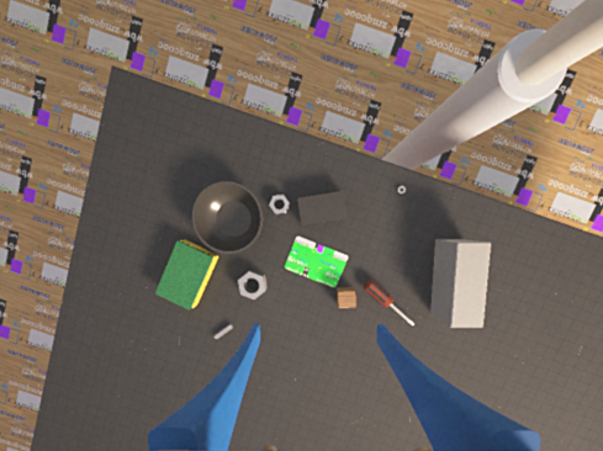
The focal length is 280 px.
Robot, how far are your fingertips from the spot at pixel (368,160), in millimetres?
326 mm

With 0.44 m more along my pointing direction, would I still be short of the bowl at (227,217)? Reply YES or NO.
NO

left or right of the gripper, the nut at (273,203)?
left

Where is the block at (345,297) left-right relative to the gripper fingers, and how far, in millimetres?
right: 56 mm

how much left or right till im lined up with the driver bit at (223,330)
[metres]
left: 0.137 m

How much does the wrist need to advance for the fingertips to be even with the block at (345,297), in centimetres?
24.5 cm

